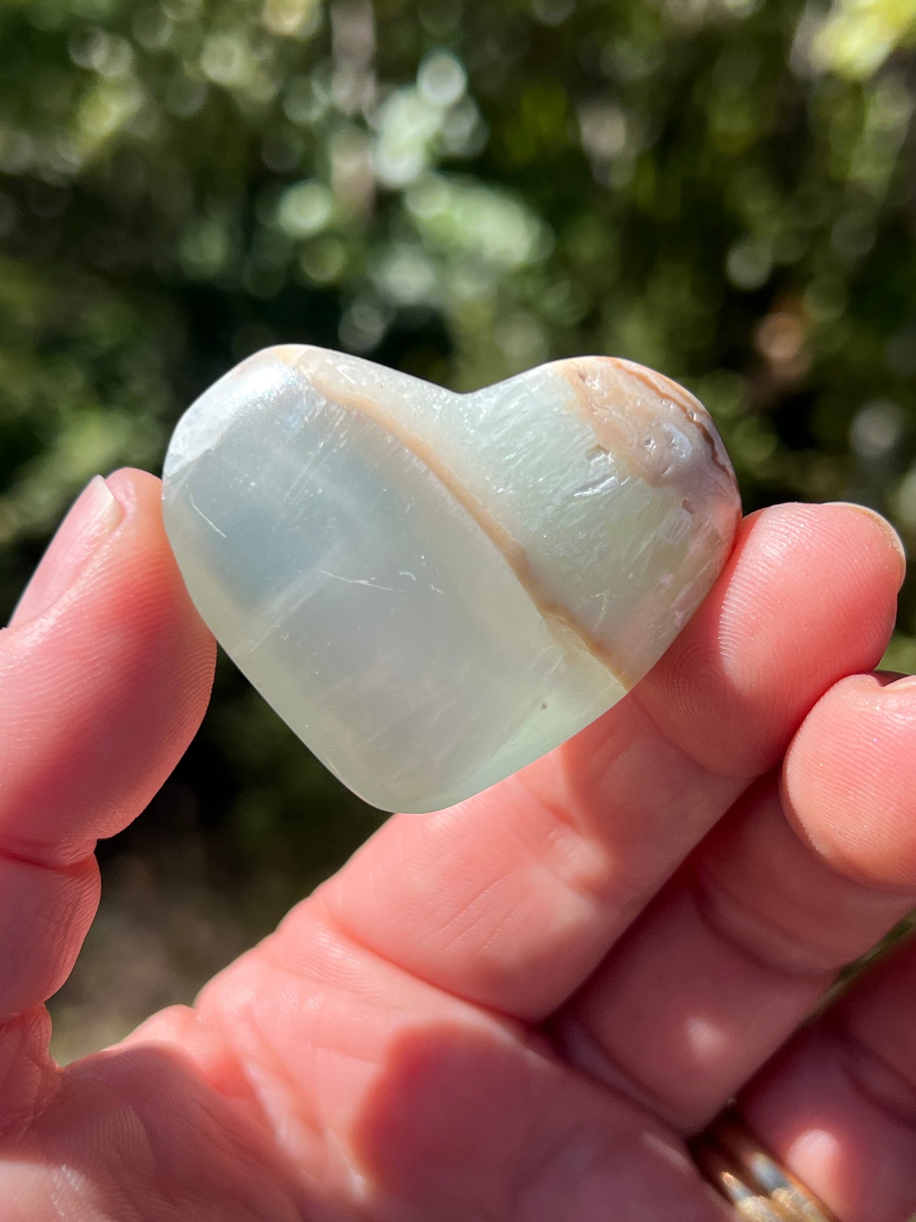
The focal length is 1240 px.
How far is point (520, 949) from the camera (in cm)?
15.0
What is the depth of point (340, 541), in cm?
11.5
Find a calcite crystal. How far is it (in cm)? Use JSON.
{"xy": [442, 552], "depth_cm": 11.6}
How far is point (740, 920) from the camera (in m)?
0.147
